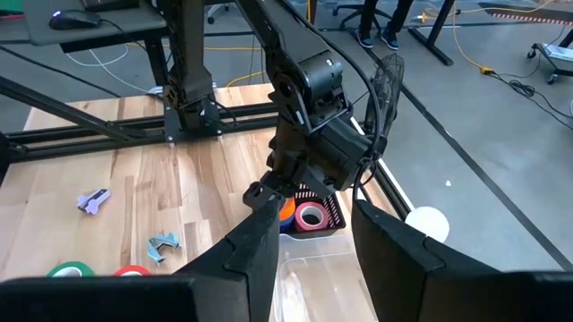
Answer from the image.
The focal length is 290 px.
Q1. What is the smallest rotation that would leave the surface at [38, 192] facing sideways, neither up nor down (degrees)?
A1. 90°

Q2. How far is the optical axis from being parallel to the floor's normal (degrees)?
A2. 41°

